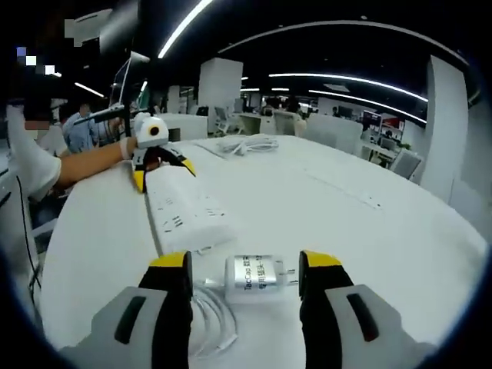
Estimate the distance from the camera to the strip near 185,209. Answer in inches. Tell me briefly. 7.1 in, roughly.
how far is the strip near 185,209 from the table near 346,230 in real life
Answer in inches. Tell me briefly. About 9.3 in.
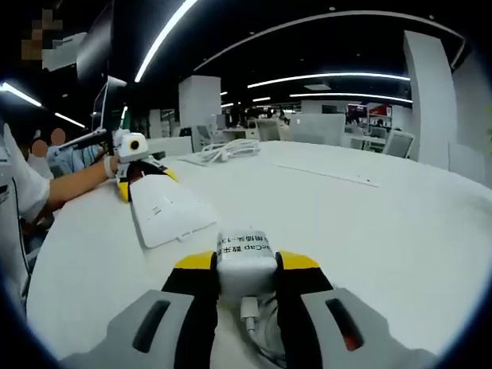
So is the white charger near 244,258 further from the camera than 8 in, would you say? no
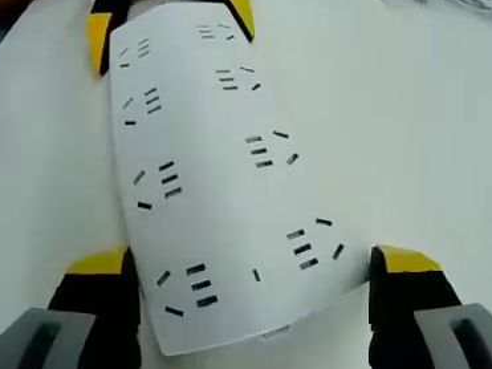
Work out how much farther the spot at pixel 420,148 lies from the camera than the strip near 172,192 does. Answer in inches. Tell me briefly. 1.5 in farther.
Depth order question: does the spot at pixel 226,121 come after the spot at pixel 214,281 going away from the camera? yes
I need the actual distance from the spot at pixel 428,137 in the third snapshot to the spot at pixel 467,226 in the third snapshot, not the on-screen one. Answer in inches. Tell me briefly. Straight line: 2.7 in.
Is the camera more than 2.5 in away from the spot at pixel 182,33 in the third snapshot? yes
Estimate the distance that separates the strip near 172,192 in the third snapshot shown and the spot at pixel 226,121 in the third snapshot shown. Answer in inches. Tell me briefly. approx 1.6 in
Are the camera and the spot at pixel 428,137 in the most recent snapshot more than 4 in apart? yes
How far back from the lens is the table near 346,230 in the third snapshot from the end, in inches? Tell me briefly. Estimated at 8.4 in.
